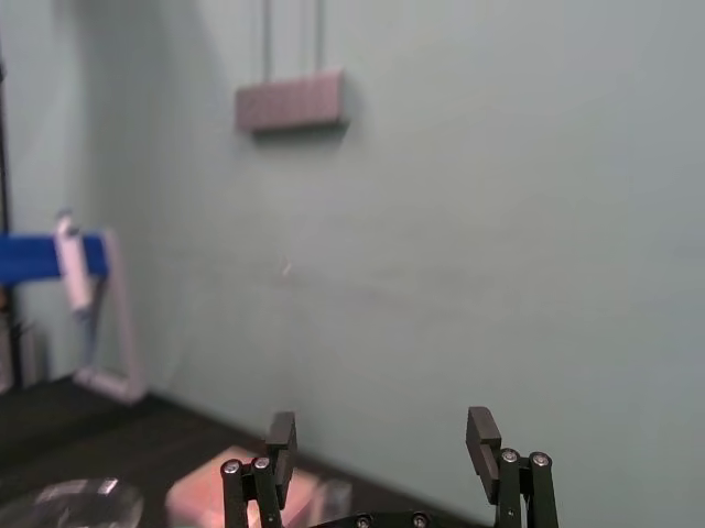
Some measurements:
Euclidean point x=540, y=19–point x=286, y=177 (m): 0.53
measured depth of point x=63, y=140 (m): 1.34
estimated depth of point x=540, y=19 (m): 0.64
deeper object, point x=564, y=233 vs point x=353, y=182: point x=353, y=182
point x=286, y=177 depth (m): 0.91
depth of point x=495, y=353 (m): 0.72
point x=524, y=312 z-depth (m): 0.69
